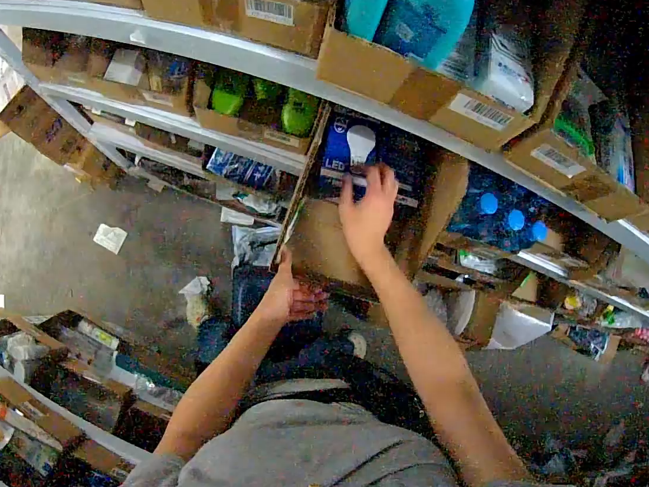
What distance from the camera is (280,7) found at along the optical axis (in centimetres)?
26.8

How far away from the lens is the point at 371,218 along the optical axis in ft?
1.493

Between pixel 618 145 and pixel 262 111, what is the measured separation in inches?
21.82

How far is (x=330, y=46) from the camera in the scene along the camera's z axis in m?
0.280

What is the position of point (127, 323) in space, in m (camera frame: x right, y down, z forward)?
(-0.743, 0.316, 1.218)

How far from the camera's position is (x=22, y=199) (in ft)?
3.997

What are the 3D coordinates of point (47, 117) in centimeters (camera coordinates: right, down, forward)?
(-78.3, -35.1, 76.3)

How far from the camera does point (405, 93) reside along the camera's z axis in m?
0.308

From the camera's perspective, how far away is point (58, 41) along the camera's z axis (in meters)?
0.483

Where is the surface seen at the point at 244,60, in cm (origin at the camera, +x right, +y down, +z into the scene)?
(-8.2, -19.2, 34.2)

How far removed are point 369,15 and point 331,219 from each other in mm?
333

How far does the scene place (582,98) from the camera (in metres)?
0.333

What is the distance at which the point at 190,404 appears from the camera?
35.2 cm

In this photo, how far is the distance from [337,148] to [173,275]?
998 millimetres

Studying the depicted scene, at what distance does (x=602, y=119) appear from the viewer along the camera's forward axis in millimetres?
335
